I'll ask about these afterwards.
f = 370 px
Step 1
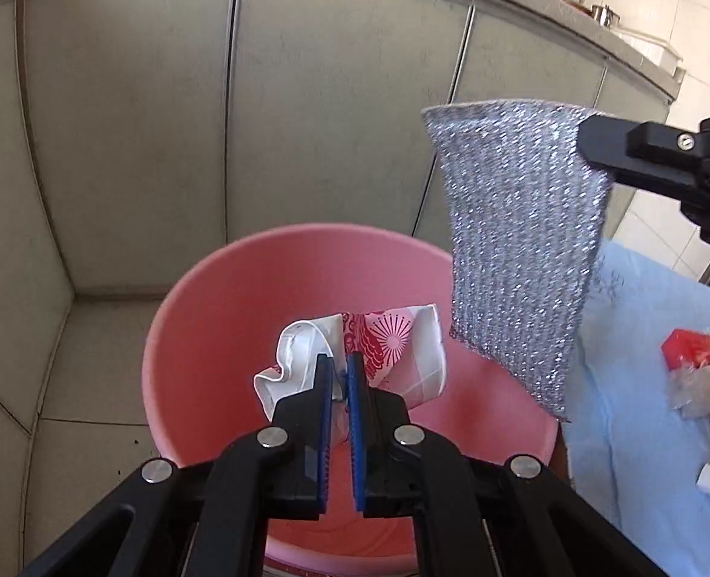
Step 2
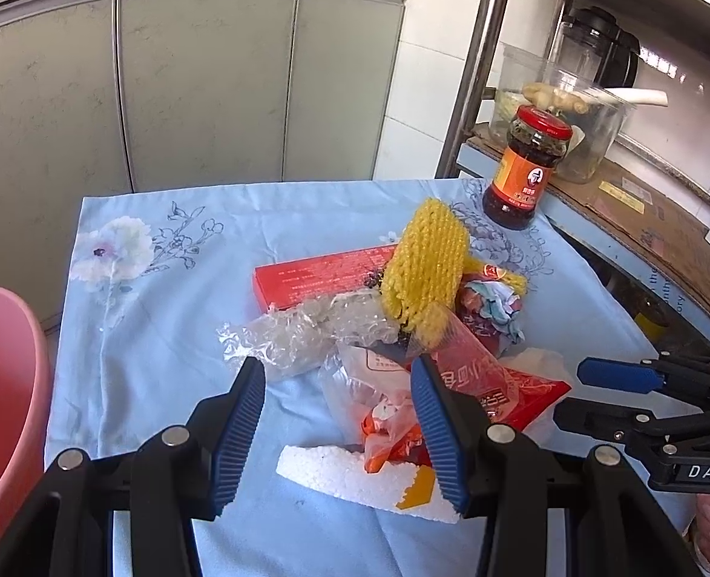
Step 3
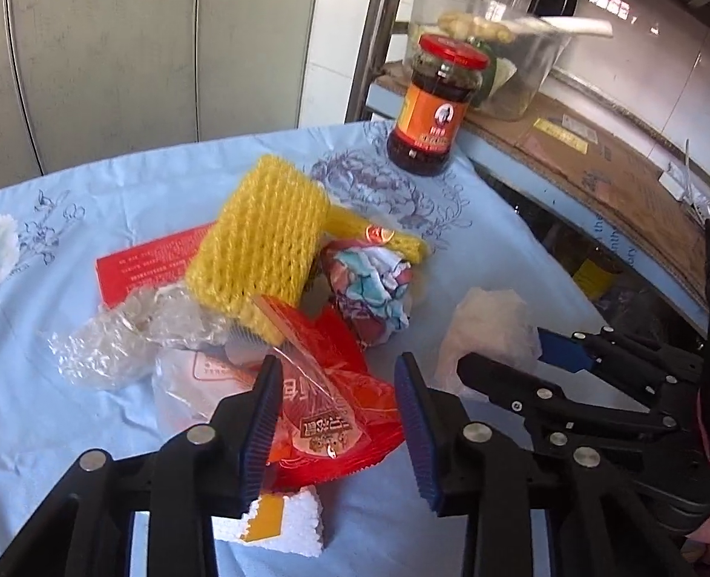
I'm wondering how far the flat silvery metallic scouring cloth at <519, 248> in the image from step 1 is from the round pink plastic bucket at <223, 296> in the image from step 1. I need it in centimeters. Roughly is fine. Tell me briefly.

Close to 18 cm.

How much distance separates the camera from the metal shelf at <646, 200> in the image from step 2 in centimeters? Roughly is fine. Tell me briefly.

Maybe 52 cm.

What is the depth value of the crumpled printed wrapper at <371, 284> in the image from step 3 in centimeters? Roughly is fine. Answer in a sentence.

I'd say 20 cm.

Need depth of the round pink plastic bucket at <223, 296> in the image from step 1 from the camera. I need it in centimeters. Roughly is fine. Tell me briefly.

Maybe 23 cm.

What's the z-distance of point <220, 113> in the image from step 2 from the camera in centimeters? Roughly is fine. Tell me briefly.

Looks like 70 cm.

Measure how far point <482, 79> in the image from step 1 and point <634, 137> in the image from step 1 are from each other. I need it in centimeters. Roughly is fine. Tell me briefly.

Looks like 63 cm.

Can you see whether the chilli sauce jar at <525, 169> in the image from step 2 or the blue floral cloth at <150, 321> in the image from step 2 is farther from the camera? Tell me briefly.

The chilli sauce jar.

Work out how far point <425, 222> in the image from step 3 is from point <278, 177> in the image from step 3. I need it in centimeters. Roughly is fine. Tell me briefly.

Estimated: 18 cm.

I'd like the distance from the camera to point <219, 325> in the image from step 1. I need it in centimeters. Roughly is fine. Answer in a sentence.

The depth is 23 cm.

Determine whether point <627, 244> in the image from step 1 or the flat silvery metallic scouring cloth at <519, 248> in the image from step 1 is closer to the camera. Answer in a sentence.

That's the flat silvery metallic scouring cloth at <519, 248> in the image from step 1.

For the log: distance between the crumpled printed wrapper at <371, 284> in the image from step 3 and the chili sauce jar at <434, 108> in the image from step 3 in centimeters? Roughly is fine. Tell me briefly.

Best guess: 20 cm.

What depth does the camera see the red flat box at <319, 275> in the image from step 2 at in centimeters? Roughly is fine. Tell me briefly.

About 26 cm.

